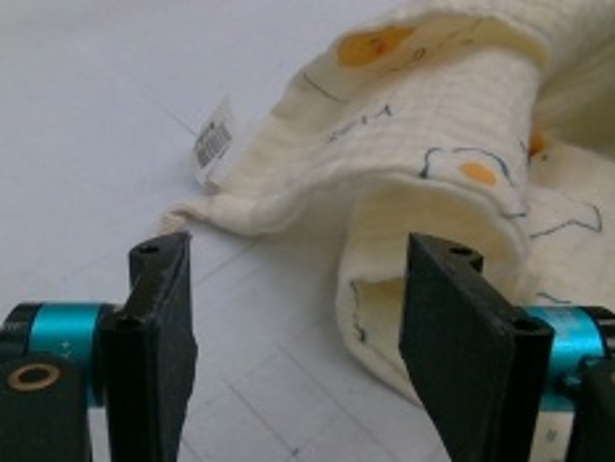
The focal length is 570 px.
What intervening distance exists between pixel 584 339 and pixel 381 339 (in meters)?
0.087

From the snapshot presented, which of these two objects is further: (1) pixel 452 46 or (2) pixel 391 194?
(1) pixel 452 46

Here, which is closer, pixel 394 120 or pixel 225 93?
pixel 394 120

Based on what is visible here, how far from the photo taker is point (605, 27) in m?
0.210

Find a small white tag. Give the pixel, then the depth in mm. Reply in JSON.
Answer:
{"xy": [212, 141], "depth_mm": 217}

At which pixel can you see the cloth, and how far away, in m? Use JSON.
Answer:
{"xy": [489, 162], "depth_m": 0.145}

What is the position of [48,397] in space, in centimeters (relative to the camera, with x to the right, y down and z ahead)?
(-3.0, 1.9, 6.2)

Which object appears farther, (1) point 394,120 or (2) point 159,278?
(1) point 394,120

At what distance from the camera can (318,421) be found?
0.493ft

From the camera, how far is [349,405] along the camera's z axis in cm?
15.6

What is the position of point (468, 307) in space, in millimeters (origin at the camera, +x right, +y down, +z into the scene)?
(22, 11, 81)

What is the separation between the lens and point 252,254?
0.188 m

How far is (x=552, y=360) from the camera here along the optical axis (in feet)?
0.258

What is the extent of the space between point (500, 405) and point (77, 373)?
0.170ft

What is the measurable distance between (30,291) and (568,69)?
19.5 cm

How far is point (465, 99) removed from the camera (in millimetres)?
170

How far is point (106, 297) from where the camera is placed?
162mm

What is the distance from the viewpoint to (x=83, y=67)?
0.804ft
